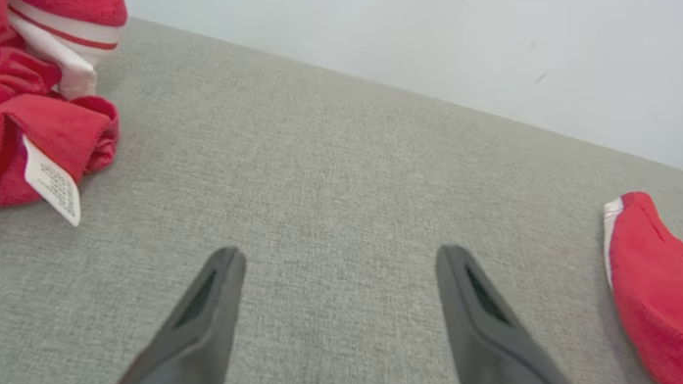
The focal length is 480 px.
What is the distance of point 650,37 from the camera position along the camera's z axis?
1.994 feet

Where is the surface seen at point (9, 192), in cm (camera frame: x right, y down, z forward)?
(-13.0, 0.0, 18.3)

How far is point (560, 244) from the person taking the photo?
27.4 cm

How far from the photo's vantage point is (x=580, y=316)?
0.233 metres

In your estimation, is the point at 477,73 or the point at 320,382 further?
the point at 477,73

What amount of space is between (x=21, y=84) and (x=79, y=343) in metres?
0.122

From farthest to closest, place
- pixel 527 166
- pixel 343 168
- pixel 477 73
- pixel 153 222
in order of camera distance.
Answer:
pixel 477 73, pixel 527 166, pixel 343 168, pixel 153 222

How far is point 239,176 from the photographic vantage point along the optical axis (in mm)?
246

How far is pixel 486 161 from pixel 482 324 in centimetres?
26.7

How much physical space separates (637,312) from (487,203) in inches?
3.77

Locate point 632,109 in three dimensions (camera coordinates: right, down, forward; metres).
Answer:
(0.398, -0.113, 0.665)

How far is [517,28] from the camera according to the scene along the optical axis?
60.4 centimetres

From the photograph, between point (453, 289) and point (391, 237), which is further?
point (391, 237)

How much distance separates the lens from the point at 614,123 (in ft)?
2.224

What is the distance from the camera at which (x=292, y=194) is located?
0.802 feet

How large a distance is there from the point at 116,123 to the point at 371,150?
146mm

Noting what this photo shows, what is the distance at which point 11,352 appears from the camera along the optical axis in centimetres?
15.3

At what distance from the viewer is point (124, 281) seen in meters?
0.181

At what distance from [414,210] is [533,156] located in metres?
0.156

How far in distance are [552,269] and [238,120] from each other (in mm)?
194

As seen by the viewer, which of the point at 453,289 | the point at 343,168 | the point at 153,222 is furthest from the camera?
the point at 343,168

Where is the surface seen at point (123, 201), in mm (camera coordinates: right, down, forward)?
(-97, 4, 212)
